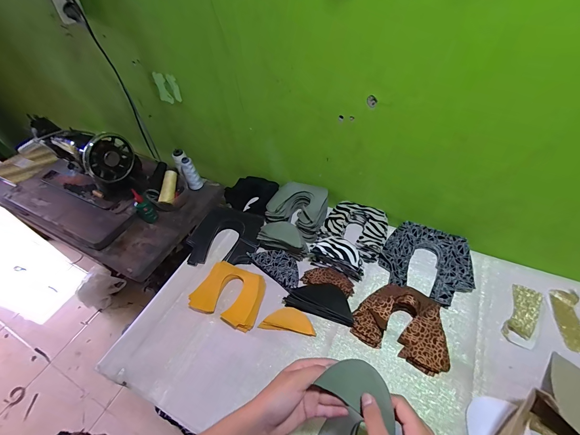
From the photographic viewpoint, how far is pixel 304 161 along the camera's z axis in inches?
30.29

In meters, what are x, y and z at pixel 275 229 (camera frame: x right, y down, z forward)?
(-0.037, 0.032, 0.708)

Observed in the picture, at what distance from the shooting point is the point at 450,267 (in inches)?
25.31

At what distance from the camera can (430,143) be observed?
569mm

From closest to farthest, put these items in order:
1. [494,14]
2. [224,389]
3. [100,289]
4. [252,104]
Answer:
[494,14], [224,389], [252,104], [100,289]

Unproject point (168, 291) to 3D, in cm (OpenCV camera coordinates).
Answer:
(-30.0, 18.3, 68.8)

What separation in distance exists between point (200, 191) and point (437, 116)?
2.328 feet

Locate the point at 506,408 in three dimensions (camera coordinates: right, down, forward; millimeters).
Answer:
(371, 328, 480)

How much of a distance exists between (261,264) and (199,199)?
35.5 centimetres

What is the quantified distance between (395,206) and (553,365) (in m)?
0.430

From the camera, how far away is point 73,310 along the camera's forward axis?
1.540 m

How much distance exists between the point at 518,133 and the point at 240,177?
697 millimetres

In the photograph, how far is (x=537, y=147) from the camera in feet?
1.582

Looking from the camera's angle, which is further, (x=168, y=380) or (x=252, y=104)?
(x=252, y=104)

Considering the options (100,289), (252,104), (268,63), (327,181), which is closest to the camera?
(268,63)

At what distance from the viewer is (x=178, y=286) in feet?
2.299

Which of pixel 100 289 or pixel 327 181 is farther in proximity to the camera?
pixel 100 289

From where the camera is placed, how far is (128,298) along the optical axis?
5.084 feet

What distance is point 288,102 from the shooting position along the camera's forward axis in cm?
65.2

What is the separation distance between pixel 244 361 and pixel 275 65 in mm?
632

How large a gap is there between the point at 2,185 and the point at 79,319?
804mm

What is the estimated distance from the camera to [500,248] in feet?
2.135

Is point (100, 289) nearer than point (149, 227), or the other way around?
point (149, 227)
